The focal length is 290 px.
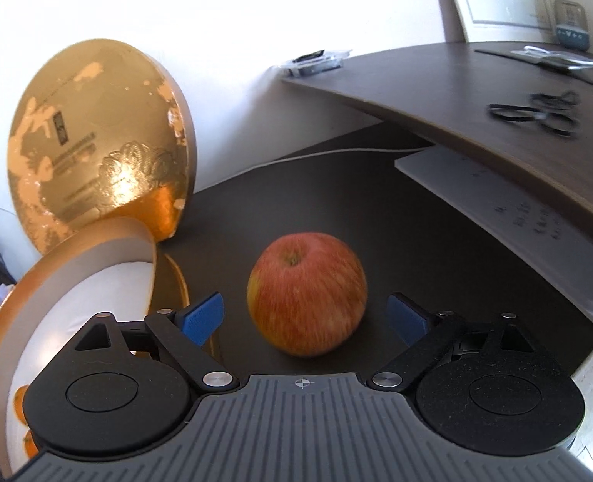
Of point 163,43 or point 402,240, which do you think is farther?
point 163,43

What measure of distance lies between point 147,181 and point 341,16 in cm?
36.4

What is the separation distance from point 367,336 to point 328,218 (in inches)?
5.78

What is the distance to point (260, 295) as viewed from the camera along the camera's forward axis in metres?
0.16

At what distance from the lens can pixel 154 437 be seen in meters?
0.04

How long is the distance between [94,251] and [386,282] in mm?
326

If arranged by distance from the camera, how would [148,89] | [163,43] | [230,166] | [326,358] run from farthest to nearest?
[230,166] → [163,43] → [148,89] → [326,358]

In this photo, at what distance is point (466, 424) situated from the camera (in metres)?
0.04

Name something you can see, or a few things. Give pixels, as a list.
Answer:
- scissors (536, 113)

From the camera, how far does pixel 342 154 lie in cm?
40.7

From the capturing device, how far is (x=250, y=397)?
5.4 centimetres

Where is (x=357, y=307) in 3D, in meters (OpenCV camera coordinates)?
(0.035, 0.038, 0.160)

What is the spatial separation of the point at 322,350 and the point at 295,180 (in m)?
0.27

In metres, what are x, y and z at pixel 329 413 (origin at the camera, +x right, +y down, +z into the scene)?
(0.006, 0.034, 0.049)

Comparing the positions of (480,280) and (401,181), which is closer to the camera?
(480,280)

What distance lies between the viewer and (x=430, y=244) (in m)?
0.23

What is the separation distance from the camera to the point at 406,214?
26.5cm

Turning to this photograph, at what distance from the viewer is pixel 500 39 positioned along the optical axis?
1.107 ft
